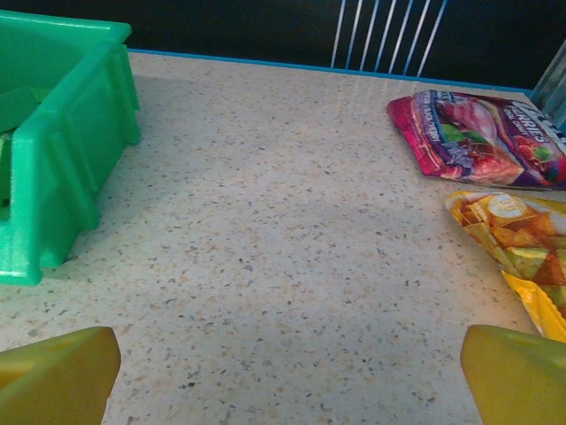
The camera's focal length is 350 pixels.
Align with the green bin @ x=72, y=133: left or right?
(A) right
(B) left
(B) left
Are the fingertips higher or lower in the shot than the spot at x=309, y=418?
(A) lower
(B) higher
(B) higher
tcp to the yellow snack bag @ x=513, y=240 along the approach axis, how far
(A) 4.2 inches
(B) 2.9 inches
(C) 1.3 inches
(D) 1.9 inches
(A) 4.2 inches
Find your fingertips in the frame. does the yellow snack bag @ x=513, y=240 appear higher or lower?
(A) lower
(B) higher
(B) higher
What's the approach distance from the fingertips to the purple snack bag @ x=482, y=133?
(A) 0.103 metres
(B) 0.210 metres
(B) 0.210 metres
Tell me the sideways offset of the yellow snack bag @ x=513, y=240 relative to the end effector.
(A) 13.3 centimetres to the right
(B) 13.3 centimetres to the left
(A) 13.3 centimetres to the right
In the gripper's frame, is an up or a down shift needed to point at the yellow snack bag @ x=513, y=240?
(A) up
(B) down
(B) down
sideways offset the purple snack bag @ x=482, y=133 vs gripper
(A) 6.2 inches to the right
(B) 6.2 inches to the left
(A) 6.2 inches to the right
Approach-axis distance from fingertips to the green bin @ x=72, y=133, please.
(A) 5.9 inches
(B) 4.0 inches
(B) 4.0 inches
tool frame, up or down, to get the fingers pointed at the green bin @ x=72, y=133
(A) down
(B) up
(B) up
